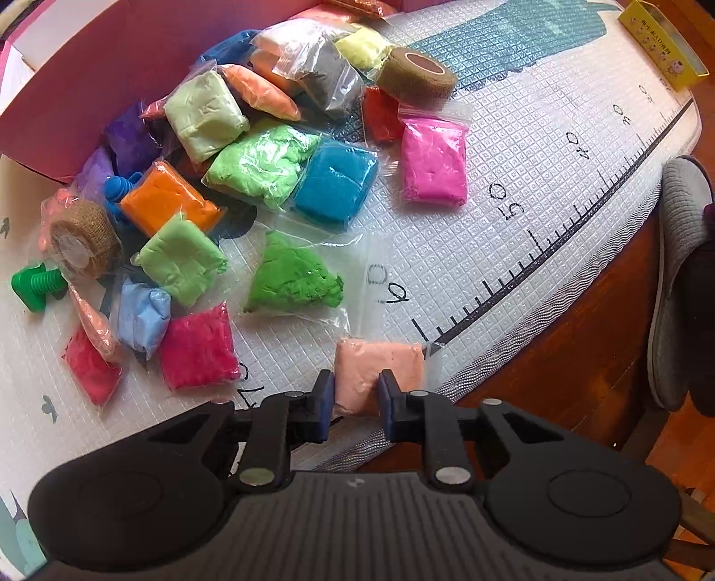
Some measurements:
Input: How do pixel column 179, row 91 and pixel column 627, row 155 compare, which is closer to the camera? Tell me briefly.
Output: Pixel column 179, row 91 is closest.
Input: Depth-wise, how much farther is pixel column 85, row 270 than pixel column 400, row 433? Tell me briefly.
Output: The gap is 7.2 centimeters.
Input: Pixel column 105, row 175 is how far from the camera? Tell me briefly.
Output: 18.1 centimeters.
